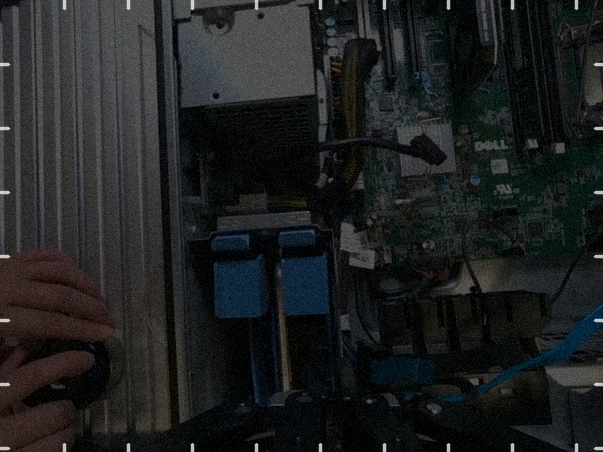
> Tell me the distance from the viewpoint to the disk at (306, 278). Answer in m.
0.174
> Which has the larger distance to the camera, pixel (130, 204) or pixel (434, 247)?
pixel (130, 204)
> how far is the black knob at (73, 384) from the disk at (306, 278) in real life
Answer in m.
0.239
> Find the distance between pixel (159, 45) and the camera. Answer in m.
0.172
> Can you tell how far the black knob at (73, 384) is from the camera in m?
0.291
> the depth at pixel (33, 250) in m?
0.306
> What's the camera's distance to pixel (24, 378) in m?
0.254
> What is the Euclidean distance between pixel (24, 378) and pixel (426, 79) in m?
0.378
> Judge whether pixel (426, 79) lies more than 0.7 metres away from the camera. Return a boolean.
false
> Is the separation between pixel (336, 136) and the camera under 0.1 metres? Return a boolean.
false
